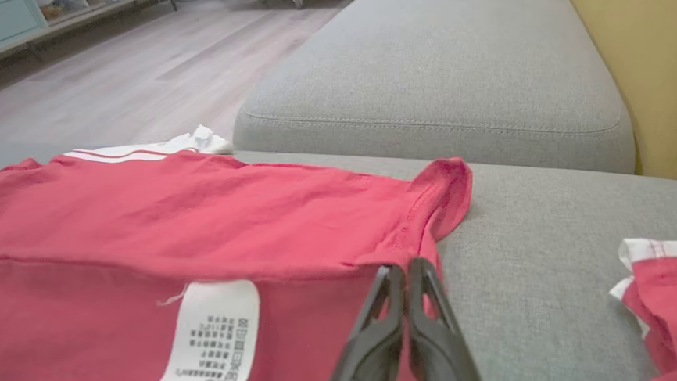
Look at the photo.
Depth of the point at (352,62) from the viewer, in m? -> It's 0.596 m away.
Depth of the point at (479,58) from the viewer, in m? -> It's 0.547 m away.
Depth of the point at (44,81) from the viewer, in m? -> It's 2.002 m away.
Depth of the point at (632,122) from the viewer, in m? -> It's 0.471 m away.
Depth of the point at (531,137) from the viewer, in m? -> It's 0.436 m away.
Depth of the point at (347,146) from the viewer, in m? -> It's 0.513 m away.
